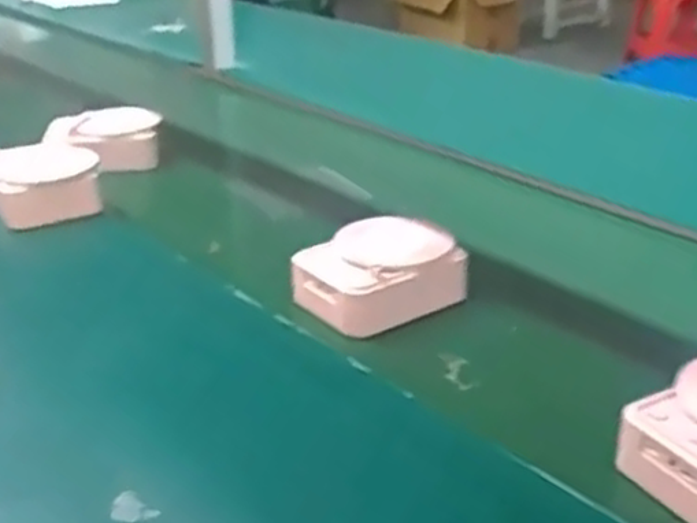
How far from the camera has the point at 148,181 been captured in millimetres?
1018

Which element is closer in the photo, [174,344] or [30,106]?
[174,344]

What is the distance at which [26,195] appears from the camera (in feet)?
3.08

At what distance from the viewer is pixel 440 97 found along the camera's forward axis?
168.4 centimetres

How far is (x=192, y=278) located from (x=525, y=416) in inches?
12.92

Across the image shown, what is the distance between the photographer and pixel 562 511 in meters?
0.54

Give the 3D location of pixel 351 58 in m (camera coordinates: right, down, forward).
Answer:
(0.005, -0.372, 1.705)

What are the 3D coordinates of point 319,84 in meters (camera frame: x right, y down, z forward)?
(-0.052, -0.325, 1.710)

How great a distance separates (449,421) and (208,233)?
40.2 centimetres

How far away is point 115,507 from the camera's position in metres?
0.56

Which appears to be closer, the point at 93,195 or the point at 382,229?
the point at 382,229

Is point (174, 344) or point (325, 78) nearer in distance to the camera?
point (174, 344)

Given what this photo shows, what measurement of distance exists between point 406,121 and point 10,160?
0.85m

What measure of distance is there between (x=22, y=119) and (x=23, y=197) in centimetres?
73.0

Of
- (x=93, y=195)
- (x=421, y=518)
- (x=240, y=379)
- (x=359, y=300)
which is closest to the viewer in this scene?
(x=421, y=518)

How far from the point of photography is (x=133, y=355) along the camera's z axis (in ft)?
2.29

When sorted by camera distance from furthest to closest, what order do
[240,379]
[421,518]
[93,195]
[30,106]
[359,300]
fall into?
[30,106]
[93,195]
[359,300]
[240,379]
[421,518]

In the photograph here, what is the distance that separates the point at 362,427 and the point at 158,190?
489mm

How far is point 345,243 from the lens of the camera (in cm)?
80.0

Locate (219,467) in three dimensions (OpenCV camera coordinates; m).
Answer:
(-0.081, 0.129, 0.584)

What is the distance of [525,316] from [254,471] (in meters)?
0.32

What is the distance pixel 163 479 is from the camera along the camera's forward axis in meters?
0.58

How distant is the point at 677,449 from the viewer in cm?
54.4
